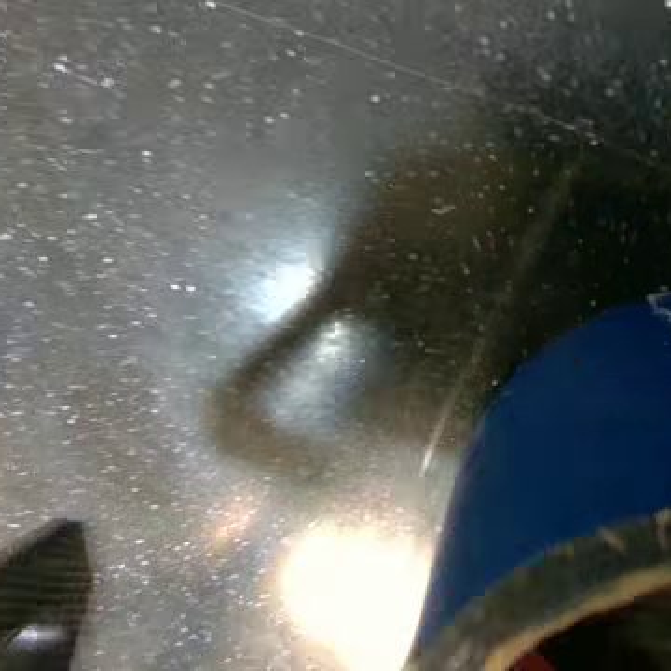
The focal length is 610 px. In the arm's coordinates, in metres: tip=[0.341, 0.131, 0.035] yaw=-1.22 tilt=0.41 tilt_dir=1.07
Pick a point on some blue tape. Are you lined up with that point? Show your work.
Blue tape: pixel (634, 448)
Spot straight below the gripper: (391, 437)
Gap right in the picture ≈ 0.041 m
Gap up in the picture ≈ 0.021 m
Picture right, in the arm's axes = (cos(yaw), sin(yaw)) = (cos(-1.22), sin(-1.22)) = (0.344, -0.939)
Picture up, in the arm's axes = (-sin(yaw), cos(yaw)) = (0.939, 0.344)
Move = gap right · picture right + gap up · picture up = 0.041 · (0.344, -0.939) + 0.021 · (0.939, 0.344) = (0.034, -0.031) m
Target = tip + move = (0.341, 0.131) + (0.034, -0.031) = (0.375, 0.100) m
Length of the move = √(0.034² + (-0.031)²) = 0.046 m
Lined up (within 0.02 m)? 0.046 ≥ 0.02, so no
